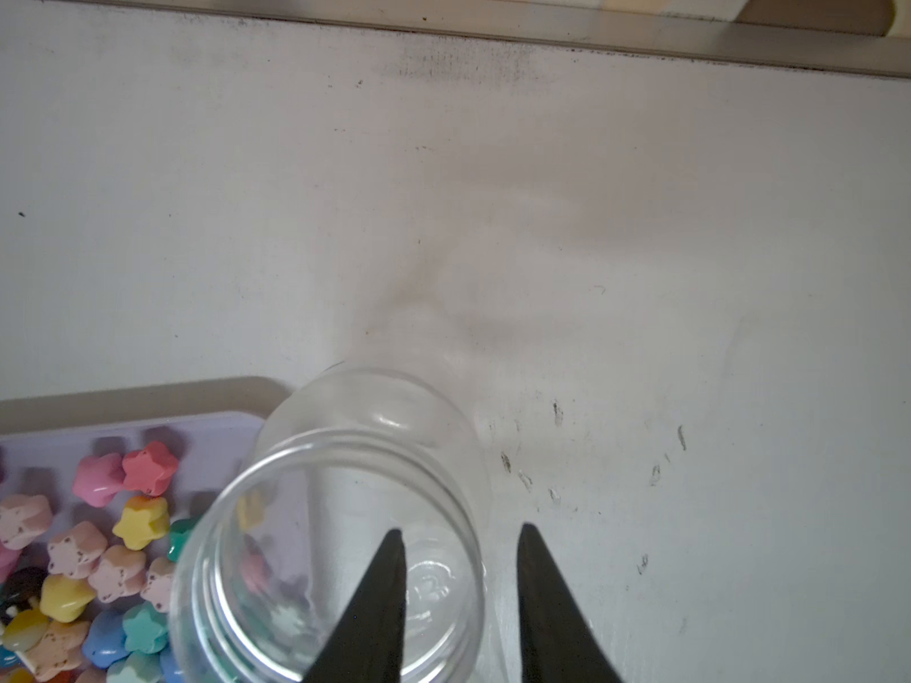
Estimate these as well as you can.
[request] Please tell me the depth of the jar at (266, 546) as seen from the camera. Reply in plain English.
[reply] It's about 19 centimetres away.
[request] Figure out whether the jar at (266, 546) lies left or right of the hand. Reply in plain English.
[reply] Left!
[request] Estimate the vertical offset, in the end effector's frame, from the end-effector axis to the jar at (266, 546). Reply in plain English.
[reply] Go 9 centimetres down.
